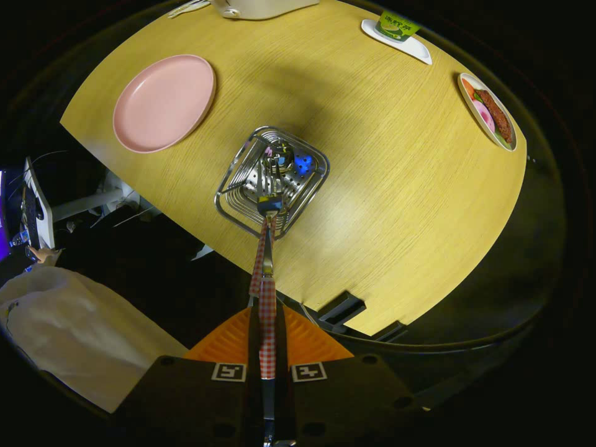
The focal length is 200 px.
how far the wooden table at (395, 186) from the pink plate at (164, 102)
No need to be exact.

37 centimetres

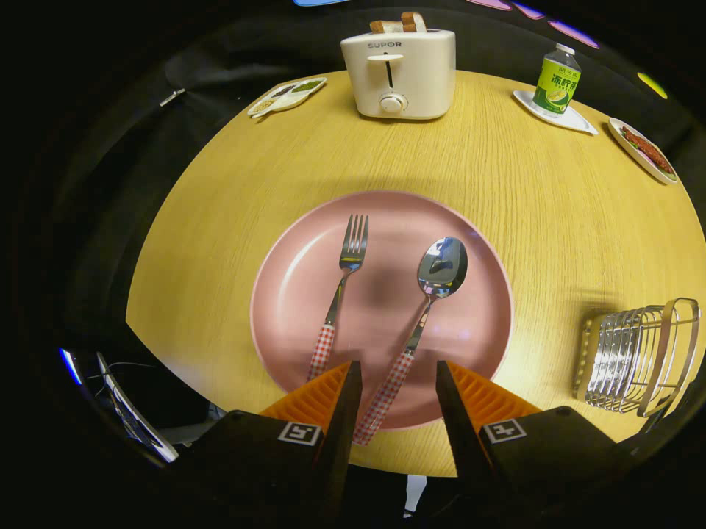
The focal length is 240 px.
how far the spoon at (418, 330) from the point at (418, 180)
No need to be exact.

16 centimetres

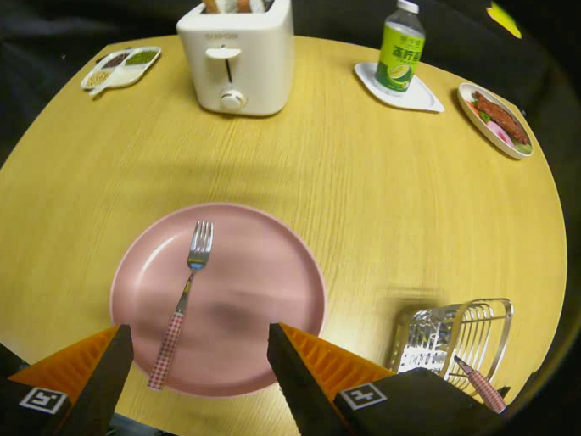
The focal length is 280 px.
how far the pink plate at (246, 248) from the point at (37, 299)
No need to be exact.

26 centimetres

